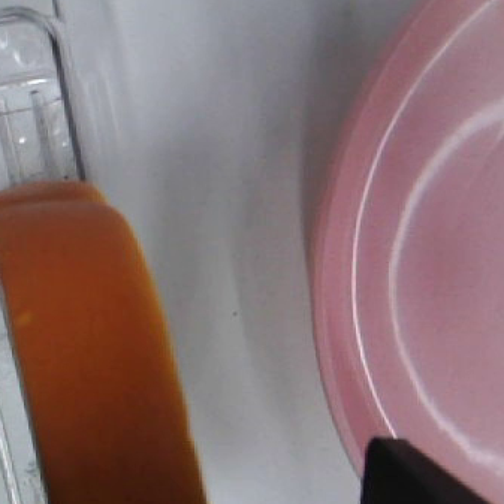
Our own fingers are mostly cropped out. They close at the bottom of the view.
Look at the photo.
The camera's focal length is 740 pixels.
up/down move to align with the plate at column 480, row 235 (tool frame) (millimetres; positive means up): 16
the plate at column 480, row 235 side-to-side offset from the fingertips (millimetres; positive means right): 89
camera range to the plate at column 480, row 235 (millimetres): 207
